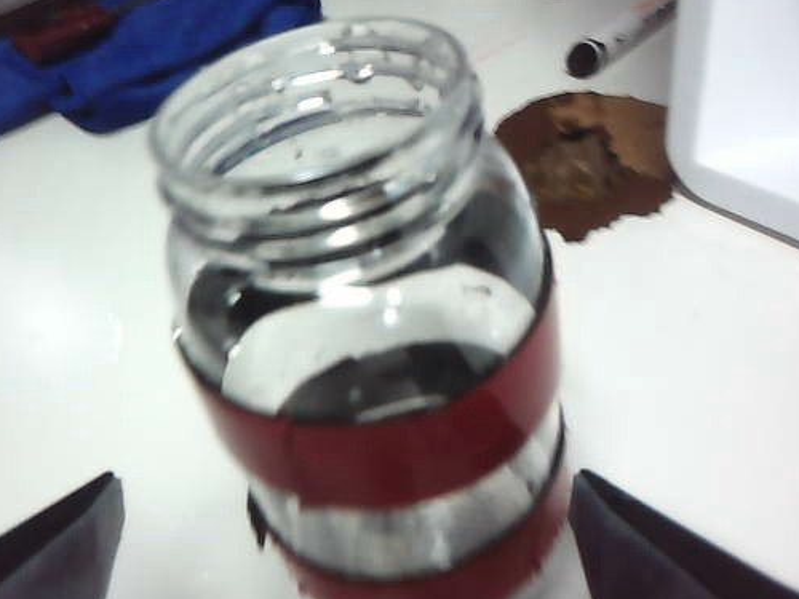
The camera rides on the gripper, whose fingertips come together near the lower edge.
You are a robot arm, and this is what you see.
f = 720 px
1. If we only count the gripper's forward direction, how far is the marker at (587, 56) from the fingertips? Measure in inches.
11.3 inches
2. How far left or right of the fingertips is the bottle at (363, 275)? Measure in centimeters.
1.3 centimeters to the right
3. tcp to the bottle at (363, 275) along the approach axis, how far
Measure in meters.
0.019 meters
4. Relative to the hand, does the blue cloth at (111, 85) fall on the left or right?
left
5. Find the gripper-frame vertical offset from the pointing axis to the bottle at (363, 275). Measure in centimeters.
3.5 centimeters up
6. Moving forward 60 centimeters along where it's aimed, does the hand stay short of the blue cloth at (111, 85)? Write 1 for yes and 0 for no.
0
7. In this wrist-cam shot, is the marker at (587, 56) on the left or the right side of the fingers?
right
